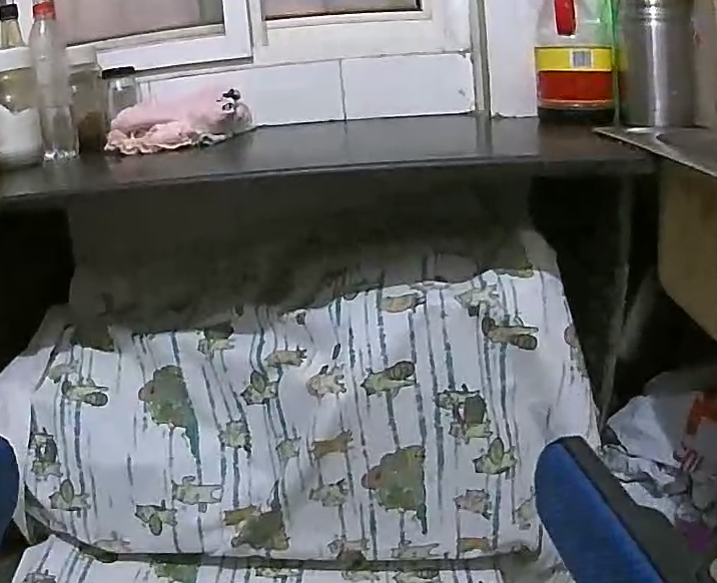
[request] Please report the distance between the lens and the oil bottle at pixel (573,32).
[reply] 70.4cm
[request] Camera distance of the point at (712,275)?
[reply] 48.6cm
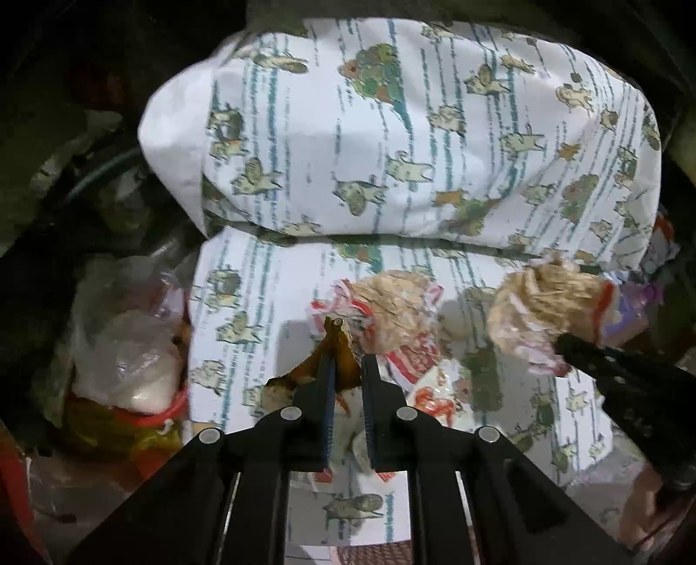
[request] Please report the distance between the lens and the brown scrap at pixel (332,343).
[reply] 12.8cm
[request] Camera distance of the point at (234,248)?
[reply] 31.8cm
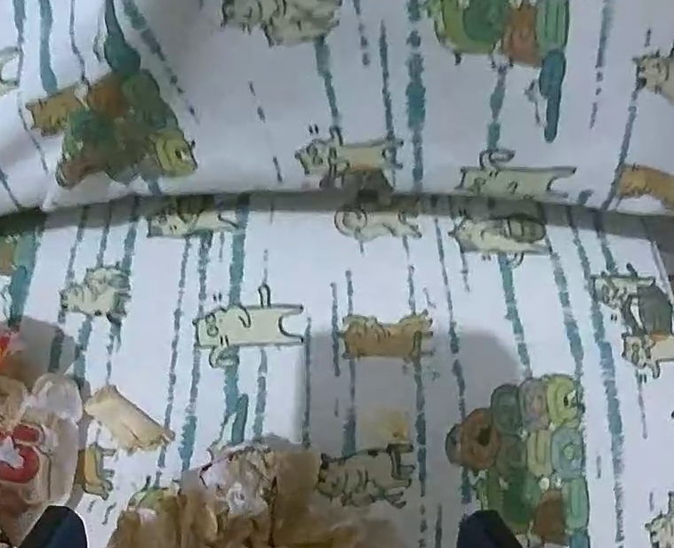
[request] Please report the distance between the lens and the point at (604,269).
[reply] 26.6cm
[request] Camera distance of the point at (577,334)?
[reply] 24.7cm
